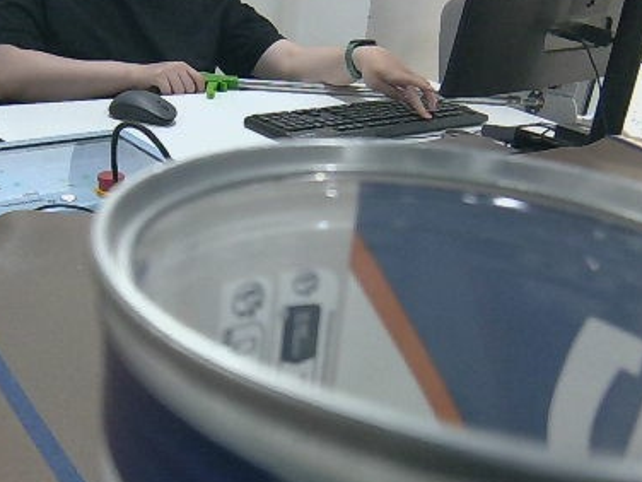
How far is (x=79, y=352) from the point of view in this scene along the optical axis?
0.430 meters

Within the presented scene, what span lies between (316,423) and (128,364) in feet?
0.099

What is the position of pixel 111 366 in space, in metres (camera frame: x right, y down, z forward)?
(-0.031, 0.019, 0.115)

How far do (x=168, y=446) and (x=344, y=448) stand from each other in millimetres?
26

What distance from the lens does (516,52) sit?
1040mm

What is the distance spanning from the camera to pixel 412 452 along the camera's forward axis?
95 millimetres

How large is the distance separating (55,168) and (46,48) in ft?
1.800

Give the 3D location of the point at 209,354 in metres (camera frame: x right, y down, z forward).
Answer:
(-0.014, 0.015, 0.100)

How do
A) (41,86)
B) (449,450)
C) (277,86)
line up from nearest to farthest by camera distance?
1. (449,450)
2. (41,86)
3. (277,86)

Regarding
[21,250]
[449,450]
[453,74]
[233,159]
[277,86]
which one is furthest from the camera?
[277,86]

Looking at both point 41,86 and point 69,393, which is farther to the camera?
point 41,86

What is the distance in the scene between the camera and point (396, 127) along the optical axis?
130.5 cm

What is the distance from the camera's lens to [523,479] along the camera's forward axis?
0.097 m

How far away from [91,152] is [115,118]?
9.79 inches

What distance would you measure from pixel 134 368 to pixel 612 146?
0.964m

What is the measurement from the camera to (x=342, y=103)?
1.469 m

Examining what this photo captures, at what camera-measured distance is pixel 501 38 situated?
3.295ft

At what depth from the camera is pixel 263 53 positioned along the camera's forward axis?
5.078 feet

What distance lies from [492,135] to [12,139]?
0.690 meters

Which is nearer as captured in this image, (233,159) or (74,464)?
(233,159)

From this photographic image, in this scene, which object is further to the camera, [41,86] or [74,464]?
[41,86]

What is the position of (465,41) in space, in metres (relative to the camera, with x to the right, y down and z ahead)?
(0.165, -0.228, 0.955)

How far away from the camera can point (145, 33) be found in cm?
143.1
